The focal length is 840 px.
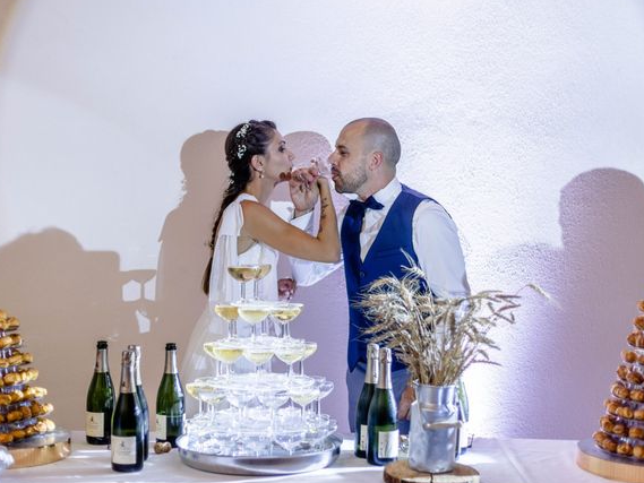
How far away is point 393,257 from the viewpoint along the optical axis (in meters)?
3.25

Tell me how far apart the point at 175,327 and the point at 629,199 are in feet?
7.02

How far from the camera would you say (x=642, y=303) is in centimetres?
245

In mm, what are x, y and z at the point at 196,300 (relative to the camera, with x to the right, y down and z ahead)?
(-576, 270, 3820)

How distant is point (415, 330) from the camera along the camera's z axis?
2216 mm

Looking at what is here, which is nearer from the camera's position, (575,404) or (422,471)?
(422,471)

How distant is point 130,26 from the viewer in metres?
3.77

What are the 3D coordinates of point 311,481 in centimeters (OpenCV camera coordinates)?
(-3, 64, 221)

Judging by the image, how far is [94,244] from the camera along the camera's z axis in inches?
150

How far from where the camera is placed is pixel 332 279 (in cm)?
383

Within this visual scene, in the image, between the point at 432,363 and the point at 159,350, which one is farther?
the point at 159,350

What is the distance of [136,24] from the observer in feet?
12.4

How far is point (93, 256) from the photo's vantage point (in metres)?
3.82

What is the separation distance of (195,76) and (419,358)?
2.08 meters

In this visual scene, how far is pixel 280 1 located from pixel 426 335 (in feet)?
6.89

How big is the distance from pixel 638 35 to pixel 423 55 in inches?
38.0

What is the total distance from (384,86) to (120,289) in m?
1.52

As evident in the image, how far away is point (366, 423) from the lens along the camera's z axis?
245 centimetres

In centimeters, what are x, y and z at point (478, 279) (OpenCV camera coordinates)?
(71, 17, 381)

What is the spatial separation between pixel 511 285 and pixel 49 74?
2.31 metres
